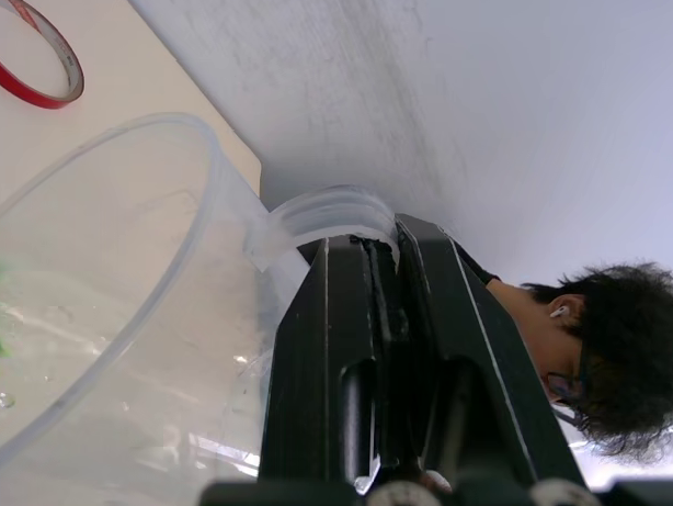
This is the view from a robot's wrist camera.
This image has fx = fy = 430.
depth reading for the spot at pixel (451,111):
695 millimeters.
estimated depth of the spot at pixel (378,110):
690 millimeters.
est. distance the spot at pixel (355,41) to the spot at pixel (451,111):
197 millimeters.
